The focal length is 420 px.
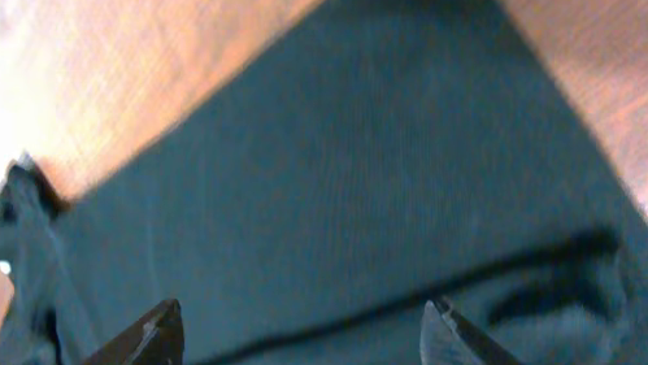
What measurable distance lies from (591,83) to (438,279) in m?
0.11

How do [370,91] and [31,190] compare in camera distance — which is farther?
[31,190]

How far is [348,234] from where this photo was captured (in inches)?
8.97

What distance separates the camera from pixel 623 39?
0.16 metres

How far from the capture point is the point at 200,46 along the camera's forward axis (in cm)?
25.5

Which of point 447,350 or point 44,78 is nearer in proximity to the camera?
point 447,350

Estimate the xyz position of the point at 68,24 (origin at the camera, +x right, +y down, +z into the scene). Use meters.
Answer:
(-0.200, -0.124, 0.316)

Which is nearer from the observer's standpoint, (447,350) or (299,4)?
(447,350)

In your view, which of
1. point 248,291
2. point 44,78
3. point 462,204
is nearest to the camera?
point 462,204

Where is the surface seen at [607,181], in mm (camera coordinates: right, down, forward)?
(110, -1, 168)

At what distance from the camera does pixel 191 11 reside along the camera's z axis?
254mm

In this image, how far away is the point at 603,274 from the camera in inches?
6.84

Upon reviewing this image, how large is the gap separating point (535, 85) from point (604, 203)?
5.3 cm

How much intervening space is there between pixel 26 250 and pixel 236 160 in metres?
0.30

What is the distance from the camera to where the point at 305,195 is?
0.24 meters

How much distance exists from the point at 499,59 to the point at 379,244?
4.06 inches

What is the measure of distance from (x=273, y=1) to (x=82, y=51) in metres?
0.18

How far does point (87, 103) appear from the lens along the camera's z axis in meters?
0.32

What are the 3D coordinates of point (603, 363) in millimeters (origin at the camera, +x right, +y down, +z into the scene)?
(115, 75, 180)

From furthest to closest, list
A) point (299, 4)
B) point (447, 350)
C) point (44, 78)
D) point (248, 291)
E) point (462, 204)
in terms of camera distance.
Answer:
1. point (44, 78)
2. point (248, 291)
3. point (299, 4)
4. point (462, 204)
5. point (447, 350)

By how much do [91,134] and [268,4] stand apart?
19.3 cm

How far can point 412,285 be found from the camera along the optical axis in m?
0.21

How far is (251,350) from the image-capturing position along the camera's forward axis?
27.9 centimetres
